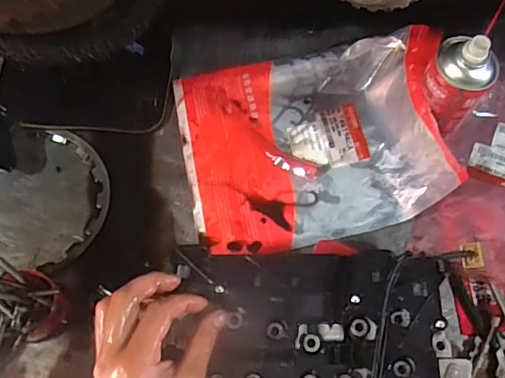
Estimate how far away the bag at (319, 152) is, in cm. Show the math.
Edges: (197, 229), (465, 168)
True span ≈ 32.3 cm
Apparent span = √((465 - 197)² + (229 - 168)²) = 275 px
Focal length ≈ 500 px
Distance = focal length · true span / apparent span = 500 · 32.3 / 275 = 58.7 cm
